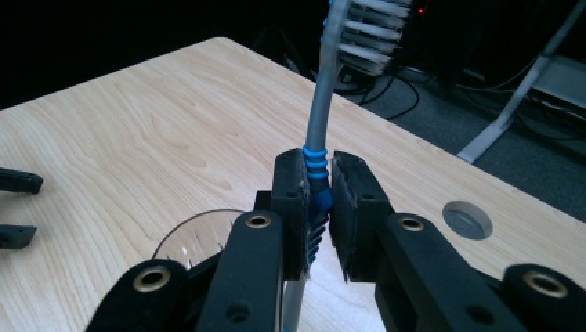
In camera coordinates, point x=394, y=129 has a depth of 422 mm.
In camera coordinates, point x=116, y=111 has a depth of 429 mm.
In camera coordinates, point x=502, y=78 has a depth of 1689 mm.
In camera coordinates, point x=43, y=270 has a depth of 266 mm.
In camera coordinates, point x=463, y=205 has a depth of 336 mm.
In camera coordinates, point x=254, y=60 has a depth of 549 mm.
